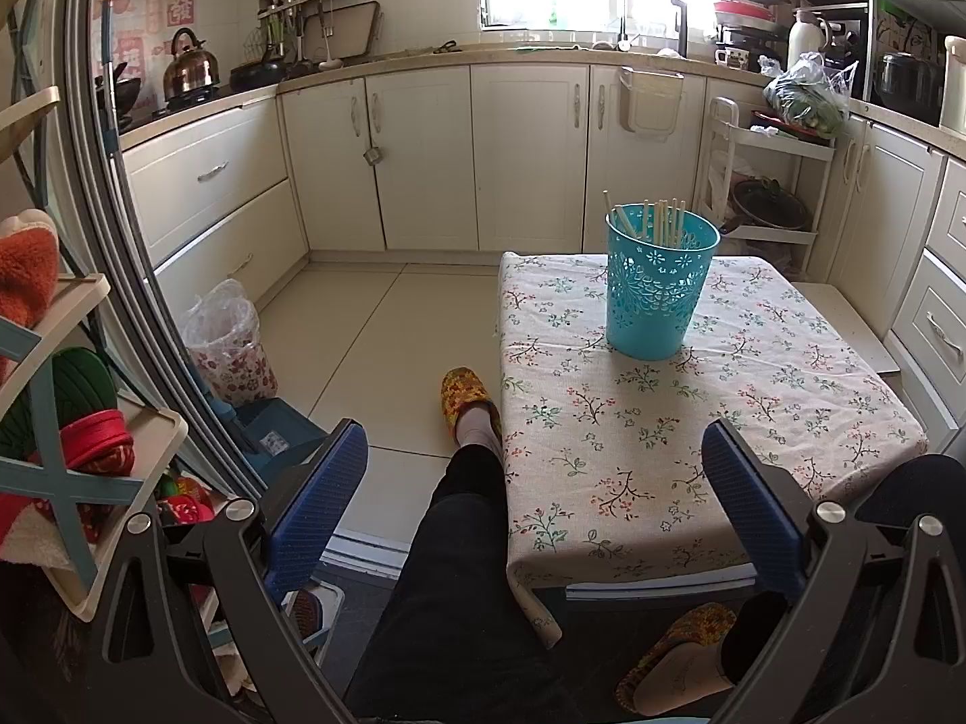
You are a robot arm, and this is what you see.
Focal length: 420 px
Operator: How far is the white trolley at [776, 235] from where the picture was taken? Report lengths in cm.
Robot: 108.0 cm
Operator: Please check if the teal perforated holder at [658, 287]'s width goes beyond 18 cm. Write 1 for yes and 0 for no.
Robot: 0
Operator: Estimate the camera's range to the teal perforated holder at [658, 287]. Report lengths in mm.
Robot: 430 mm
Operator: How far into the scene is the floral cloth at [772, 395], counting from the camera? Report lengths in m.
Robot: 0.433 m
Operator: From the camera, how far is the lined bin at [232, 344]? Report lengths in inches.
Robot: 31.7 in
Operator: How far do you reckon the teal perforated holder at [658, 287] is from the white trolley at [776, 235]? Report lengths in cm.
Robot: 90.5 cm
